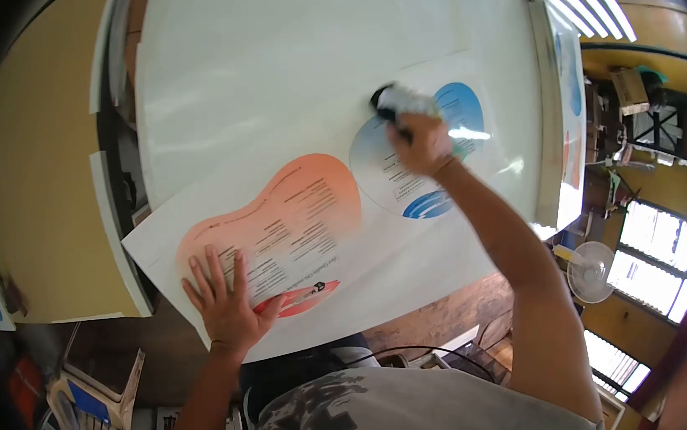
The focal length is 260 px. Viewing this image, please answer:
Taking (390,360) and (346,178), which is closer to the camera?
(346,178)

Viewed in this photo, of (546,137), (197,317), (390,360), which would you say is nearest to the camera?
(197,317)

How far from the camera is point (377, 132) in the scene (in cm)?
37.2

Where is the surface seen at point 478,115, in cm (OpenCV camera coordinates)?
(26.5, -19.8, 42.8)

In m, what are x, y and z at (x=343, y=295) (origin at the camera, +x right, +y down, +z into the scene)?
(-0.002, 0.140, 0.429)

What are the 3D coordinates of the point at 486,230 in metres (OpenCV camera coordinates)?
(0.188, 0.020, 0.299)

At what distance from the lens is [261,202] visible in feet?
1.107

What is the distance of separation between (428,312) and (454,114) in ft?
5.154

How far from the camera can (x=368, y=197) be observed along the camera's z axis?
1.303 ft

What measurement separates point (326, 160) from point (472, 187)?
21.2 cm

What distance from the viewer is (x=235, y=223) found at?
333 millimetres

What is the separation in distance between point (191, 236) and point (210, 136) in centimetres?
13.9

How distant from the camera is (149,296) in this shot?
40.8 centimetres

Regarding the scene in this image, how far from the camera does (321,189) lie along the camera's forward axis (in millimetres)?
367

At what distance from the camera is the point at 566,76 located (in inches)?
16.98

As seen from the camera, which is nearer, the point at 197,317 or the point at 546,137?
the point at 197,317

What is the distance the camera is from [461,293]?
65.90 inches

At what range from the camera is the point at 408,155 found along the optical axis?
1.180ft

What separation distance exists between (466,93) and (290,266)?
44.5 centimetres

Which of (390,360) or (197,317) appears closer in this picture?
(197,317)

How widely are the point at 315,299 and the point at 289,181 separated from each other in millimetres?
199

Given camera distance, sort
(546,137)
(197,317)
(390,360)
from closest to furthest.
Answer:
(197,317) < (546,137) < (390,360)

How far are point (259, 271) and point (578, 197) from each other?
3.337 feet
